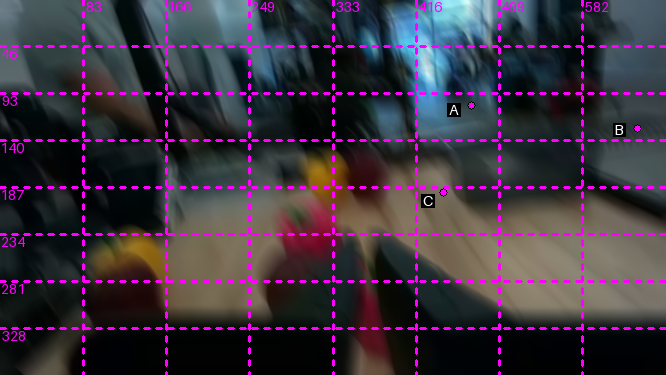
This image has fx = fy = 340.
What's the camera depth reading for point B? about 304.6 centimeters
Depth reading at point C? about 58.5 centimeters
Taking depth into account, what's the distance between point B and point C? about 359.2 centimeters
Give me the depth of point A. about 455.7 centimeters
